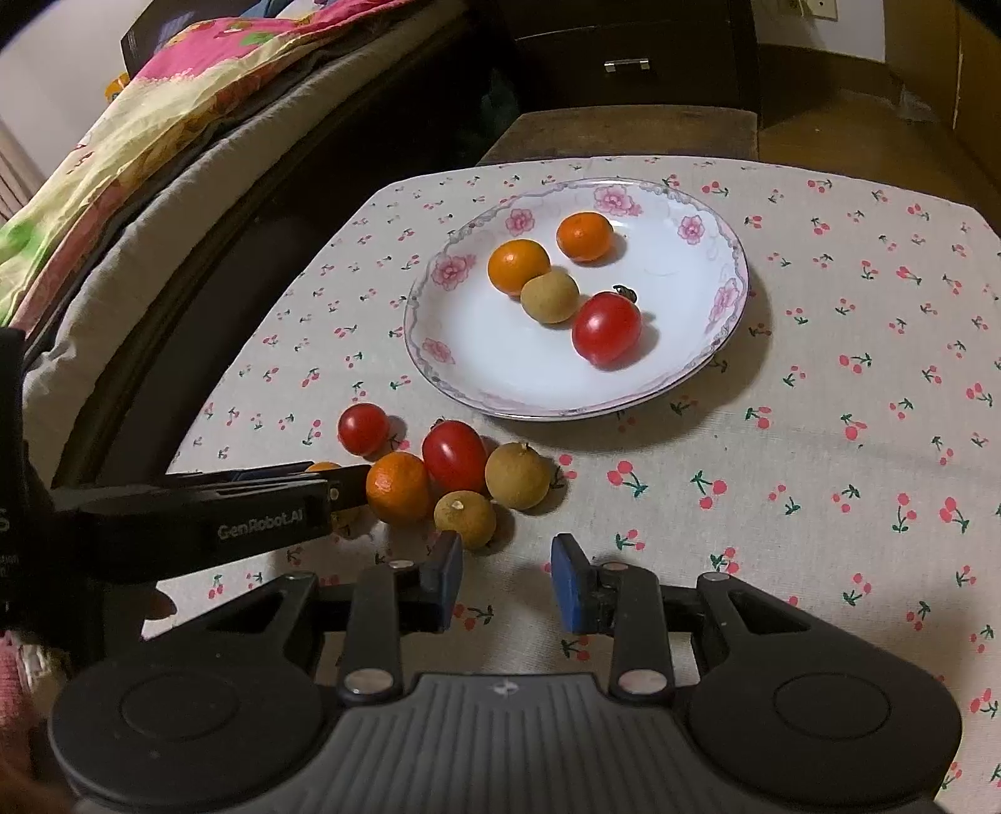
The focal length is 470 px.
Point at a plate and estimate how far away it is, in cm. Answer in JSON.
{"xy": [474, 343], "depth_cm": 26.3}
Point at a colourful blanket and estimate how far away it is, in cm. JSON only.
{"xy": [213, 86], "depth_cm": 33.6}
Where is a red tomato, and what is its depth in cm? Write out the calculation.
Pixel: (453, 450)
Edge pixels: (422, 455), (487, 455)
Size in pixels = 487 − 422 = 65 px
Actual size ≈ 3.1 cm
Depth = focal length × actual size / size in pixels = 470 × 3.1 / 65 = 22.4 cm
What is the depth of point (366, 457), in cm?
25.8
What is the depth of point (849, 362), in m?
0.19
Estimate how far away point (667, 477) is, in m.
0.20
